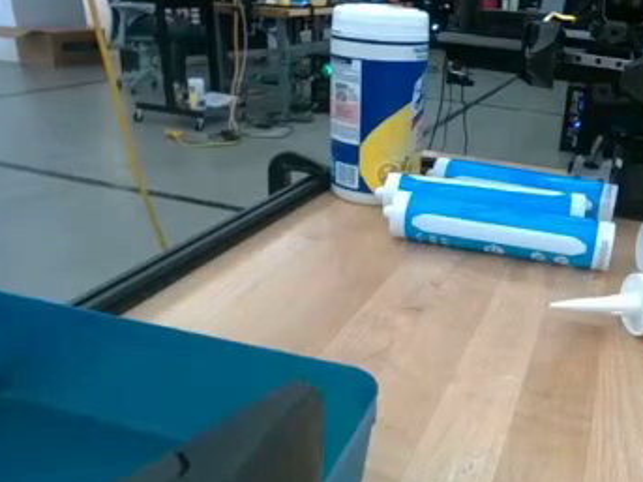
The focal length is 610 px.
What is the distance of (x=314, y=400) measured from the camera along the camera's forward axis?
3.79 inches

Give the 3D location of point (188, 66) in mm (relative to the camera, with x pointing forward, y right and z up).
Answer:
(4888, -959, 1296)

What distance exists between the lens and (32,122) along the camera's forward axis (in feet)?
15.183

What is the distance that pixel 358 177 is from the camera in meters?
0.705

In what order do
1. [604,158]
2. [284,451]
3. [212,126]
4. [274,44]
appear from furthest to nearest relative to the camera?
[274,44] > [212,126] > [604,158] > [284,451]

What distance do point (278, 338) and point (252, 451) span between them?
381mm

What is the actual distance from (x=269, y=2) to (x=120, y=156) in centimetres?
168.4

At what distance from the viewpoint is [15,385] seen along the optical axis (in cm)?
38.7

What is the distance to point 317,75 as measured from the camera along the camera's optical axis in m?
5.160

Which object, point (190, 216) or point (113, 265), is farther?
point (190, 216)

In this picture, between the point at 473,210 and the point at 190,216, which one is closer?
the point at 473,210

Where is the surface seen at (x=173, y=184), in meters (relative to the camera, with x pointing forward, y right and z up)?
(3.501, -0.773, 0.297)

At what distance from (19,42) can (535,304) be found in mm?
6643

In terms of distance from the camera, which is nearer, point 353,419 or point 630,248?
point 353,419

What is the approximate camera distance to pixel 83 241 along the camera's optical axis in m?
2.819

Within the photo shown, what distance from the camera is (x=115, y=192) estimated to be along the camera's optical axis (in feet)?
11.075

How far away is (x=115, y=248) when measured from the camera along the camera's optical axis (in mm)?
2732

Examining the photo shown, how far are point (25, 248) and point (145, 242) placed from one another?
1.491 feet

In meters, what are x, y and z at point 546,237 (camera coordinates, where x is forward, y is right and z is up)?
(0.536, 0.207, 0.004)

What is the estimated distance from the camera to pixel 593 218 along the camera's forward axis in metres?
0.568

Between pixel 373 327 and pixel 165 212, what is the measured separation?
9.091 ft

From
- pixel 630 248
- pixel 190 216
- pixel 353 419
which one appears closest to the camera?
pixel 353 419

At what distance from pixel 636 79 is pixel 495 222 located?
0.174 metres
